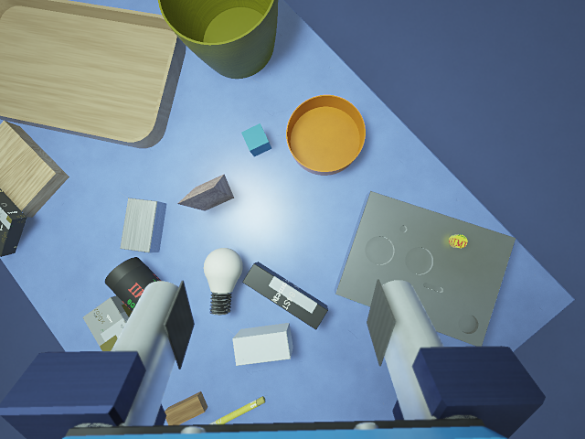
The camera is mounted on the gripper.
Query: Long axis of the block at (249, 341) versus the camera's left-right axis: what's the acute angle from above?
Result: 9 deg
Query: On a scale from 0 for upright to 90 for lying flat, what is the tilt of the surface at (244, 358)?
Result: 90 deg
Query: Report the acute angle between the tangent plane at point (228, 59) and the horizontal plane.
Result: 81 deg
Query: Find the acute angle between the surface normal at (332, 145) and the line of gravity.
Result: 0 deg
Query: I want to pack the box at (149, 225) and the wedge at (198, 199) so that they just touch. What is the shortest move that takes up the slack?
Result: 4.4 cm
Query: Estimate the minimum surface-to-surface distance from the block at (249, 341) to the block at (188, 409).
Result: 7.3 cm
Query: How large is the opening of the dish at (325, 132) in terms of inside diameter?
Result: 9.3 cm
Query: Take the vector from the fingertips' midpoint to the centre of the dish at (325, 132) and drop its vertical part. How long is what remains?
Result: 15.5 cm
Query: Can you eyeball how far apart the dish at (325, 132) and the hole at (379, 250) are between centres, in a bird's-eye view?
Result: 15.4 cm
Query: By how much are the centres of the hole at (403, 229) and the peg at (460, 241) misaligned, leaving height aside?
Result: 5.9 cm
